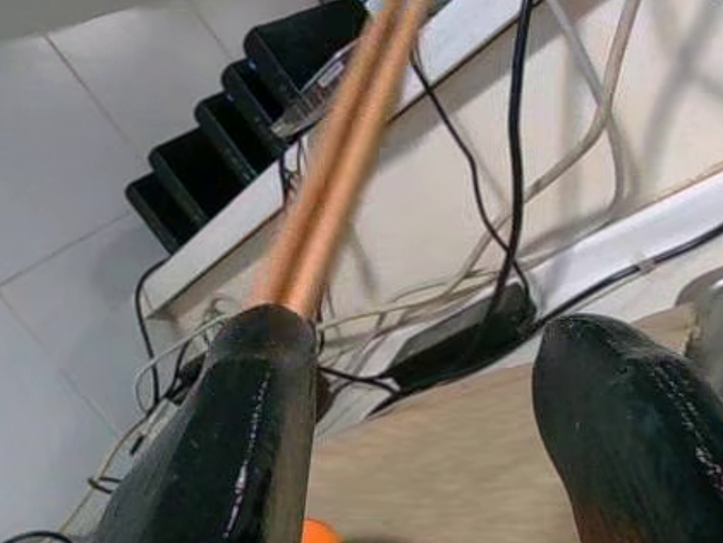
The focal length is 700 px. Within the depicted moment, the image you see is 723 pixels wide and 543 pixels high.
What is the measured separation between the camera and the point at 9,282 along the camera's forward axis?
83.3cm

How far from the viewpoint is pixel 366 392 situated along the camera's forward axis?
0.687 metres

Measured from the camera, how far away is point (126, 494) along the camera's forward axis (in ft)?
0.213

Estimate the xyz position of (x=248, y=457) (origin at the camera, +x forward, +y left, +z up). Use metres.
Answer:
(0.064, 0.010, -0.017)

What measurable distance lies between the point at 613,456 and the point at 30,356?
0.856 meters

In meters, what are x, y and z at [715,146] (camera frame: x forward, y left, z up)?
(0.453, -0.237, 0.083)

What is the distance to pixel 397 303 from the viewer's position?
65.6cm

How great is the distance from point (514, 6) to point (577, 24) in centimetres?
4.6

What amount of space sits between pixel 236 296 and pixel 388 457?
38.0 cm

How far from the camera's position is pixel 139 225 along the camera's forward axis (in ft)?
3.129

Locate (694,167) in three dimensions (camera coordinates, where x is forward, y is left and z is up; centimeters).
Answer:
(46.7, -23.0, 7.1)

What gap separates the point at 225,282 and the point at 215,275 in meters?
0.014

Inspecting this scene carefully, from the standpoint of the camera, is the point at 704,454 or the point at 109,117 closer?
the point at 704,454

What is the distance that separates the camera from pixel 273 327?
0.091 meters

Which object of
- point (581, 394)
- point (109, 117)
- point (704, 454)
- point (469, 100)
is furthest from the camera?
point (109, 117)

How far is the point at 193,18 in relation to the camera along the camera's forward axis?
1.133 metres

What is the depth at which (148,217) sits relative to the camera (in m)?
0.877

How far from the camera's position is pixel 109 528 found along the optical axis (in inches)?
2.46

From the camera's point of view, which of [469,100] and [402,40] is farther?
[469,100]

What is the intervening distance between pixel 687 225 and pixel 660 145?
2.33 inches

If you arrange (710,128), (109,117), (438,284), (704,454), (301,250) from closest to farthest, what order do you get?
1. (704,454)
2. (301,250)
3. (710,128)
4. (438,284)
5. (109,117)

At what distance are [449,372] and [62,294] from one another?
0.535 m

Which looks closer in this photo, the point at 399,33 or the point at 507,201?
the point at 399,33
